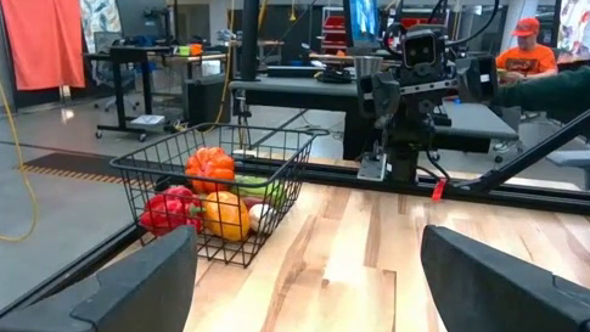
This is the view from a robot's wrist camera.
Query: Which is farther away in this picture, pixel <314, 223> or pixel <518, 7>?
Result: Probably pixel <518, 7>.
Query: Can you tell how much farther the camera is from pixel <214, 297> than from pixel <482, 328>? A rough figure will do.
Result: Depth difference is 36 centimeters.
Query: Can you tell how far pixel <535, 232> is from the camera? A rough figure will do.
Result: Looks like 62 centimeters.
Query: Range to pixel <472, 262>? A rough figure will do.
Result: 8 centimeters or so.
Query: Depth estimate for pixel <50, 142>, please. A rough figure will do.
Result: Close to 401 centimeters.
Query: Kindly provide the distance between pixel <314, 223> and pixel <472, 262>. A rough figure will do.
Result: approx 55 centimeters
